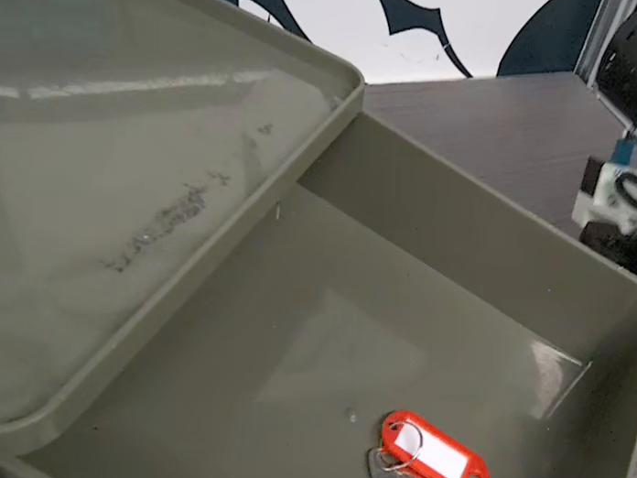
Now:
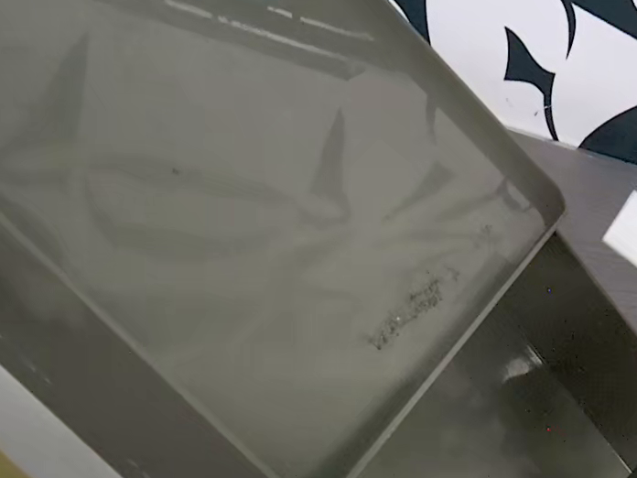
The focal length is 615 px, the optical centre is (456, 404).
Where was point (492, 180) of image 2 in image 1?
[270, 80]
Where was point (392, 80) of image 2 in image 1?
[139, 27]
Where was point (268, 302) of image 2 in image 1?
out of view
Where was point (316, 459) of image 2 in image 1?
[28, 394]
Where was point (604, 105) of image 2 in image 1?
[506, 23]
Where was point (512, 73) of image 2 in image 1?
[395, 25]
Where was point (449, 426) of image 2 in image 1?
[310, 354]
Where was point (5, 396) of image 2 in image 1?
out of view
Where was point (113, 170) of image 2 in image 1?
out of view
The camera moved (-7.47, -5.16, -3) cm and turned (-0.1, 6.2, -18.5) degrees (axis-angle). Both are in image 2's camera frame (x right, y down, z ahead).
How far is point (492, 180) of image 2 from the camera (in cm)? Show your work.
Match in image 1: (270, 80)
Lens distortion: small, but non-square pixels can throw off triangulation
Depth by eye ~ 27.1 cm
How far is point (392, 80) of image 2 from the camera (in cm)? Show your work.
Match in image 1: (139, 27)
Lens distortion: small, but non-square pixels can throw off triangulation
Depth by eye ~ 26.3 cm
